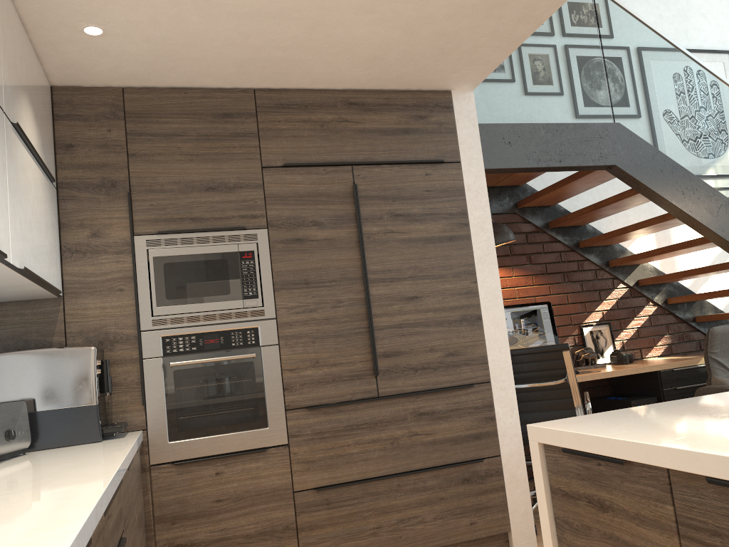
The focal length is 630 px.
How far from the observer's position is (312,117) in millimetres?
3131

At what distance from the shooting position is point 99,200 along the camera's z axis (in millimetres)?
2795

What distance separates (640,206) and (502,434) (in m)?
2.99

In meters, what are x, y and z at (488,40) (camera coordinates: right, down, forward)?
(0.56, -1.05, 2.85)

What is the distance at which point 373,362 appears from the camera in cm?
302

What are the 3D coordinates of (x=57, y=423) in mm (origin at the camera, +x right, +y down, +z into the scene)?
(-1152, 562, 2368)

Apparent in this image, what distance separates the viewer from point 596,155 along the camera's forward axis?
3.77 meters

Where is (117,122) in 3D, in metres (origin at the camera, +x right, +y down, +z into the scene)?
(-1.12, -0.69, 2.87)

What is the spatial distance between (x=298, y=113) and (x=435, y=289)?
1.11 meters

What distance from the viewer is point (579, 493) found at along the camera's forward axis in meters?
1.43

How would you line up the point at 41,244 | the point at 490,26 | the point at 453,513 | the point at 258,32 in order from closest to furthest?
the point at 41,244 → the point at 258,32 → the point at 490,26 → the point at 453,513

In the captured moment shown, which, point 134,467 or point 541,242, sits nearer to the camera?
point 134,467

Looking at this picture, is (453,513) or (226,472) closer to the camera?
(226,472)

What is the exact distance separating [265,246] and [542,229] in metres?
2.75

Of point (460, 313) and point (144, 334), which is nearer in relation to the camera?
point (144, 334)

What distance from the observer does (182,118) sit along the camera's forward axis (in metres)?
2.95

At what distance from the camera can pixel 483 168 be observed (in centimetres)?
336

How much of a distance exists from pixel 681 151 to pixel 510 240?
1.20 metres

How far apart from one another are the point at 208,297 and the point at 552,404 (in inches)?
85.2

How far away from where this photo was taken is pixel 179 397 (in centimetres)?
475

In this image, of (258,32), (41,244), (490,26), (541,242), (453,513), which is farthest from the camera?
(541,242)

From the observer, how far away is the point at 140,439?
8.41 ft

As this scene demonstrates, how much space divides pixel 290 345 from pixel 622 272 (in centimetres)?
329
